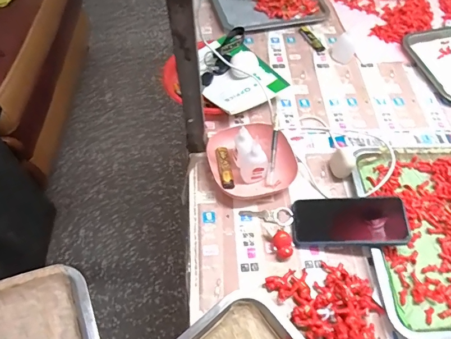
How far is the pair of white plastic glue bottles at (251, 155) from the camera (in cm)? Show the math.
Endpoints: (241, 126), (262, 180)
Actual span ~ 9.3 cm
Apparent span = sqrt((262 - 241)**2 + (180 - 126)**2) = 58 px
Focal length ~ 370 px
Depth = focal length * actual span / apparent span = 370 * 9.3 / 58 = 59.3 cm
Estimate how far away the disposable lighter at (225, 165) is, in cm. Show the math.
Endpoints: (220, 147), (228, 189)
Actual span ~ 7.2 cm
Apparent span = sqrt((228 - 220)**2 + (189 - 147)**2) = 43 px
Depth = focal length * actual span / apparent span = 370 * 7.2 / 43 = 62.0 cm
